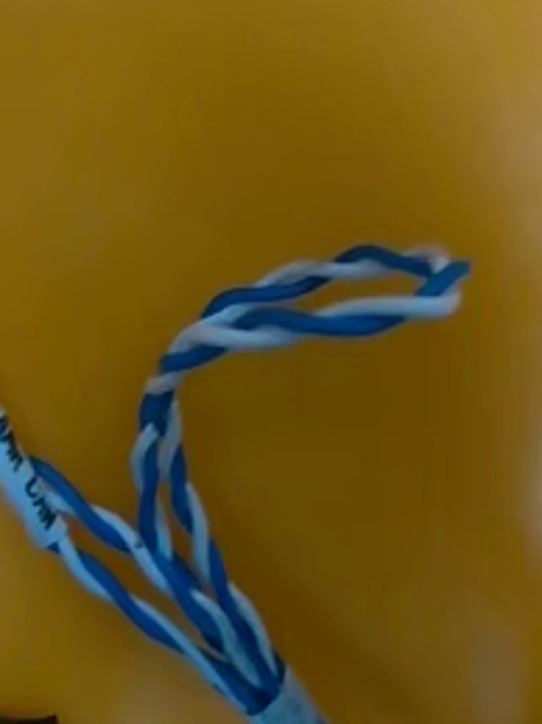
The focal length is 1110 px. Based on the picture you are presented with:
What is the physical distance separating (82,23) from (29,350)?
0.092ft

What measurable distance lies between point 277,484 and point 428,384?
0.016 m

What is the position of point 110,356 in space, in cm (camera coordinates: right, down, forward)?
(-1.4, -0.1, 9.5)

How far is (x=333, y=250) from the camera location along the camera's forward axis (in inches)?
3.60

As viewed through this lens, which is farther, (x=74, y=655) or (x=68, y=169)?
(x=74, y=655)

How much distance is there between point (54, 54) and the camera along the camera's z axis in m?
0.084

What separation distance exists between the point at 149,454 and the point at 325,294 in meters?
0.021

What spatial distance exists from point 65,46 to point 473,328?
0.135 feet

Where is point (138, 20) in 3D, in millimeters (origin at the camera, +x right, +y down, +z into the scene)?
(-10, -26, 83)

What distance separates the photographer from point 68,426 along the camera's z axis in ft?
0.320

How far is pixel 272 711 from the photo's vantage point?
0.109 meters

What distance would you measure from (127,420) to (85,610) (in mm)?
20

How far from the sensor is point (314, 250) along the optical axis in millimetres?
91

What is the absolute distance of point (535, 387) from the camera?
0.098m

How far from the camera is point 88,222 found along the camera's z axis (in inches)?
3.53

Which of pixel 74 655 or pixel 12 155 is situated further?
pixel 74 655

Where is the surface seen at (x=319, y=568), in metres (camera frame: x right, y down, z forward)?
(0.005, 0.019, 0.105)

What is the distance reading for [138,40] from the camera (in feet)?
0.274

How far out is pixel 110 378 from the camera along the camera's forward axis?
0.314 feet

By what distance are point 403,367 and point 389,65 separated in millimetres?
26
